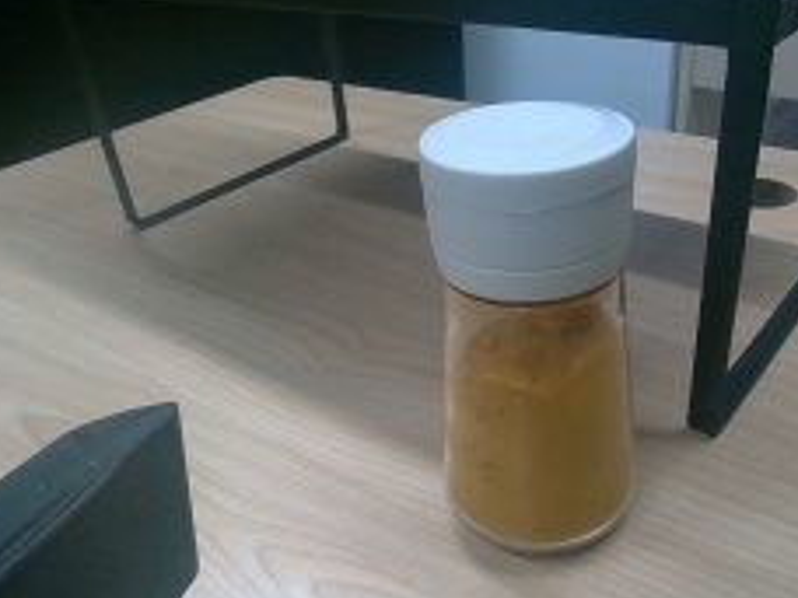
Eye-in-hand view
The spice jar is roughly 2 inches across.
The true length of the spice jar, not its pixel size, is 6 inches.
